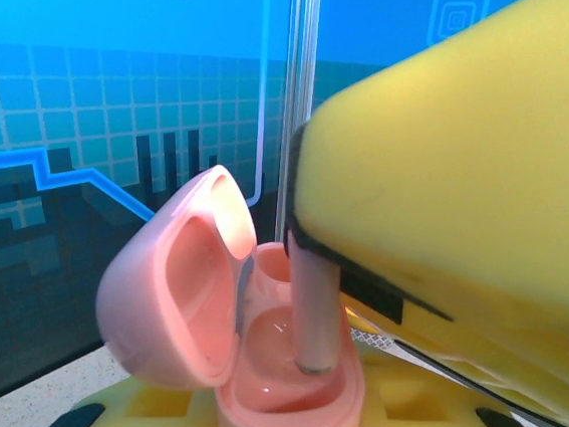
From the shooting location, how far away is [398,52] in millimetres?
616

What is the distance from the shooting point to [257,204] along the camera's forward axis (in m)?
0.760

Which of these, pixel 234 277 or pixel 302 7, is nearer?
pixel 234 277

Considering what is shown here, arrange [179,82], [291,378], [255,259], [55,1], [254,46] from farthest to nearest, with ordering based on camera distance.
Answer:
[254,46], [179,82], [55,1], [255,259], [291,378]

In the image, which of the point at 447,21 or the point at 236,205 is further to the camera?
the point at 447,21

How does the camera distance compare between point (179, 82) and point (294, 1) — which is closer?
point (179, 82)

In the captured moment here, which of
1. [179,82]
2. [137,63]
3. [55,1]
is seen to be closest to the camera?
[55,1]

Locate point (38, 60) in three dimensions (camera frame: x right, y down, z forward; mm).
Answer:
(-265, -164, 419)

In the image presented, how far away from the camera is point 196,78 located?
57.8 cm

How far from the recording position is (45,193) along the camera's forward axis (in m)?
0.459

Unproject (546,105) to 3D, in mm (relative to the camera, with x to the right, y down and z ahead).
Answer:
(21, -9, 32)

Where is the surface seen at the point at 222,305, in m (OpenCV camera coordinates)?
(-0.011, 0.016, 0.066)

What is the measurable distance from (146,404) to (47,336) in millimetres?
538

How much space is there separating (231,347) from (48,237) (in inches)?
19.74

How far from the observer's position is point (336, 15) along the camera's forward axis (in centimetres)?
66.6

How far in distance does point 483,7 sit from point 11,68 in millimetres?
580

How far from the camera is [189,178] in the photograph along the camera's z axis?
61.8 centimetres

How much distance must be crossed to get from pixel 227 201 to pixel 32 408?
1.727 ft

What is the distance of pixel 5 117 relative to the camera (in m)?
0.409

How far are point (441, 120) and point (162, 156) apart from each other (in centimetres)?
57.1

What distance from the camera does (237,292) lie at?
72 mm

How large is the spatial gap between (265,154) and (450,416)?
27.42 inches

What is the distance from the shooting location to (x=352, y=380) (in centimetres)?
5.8
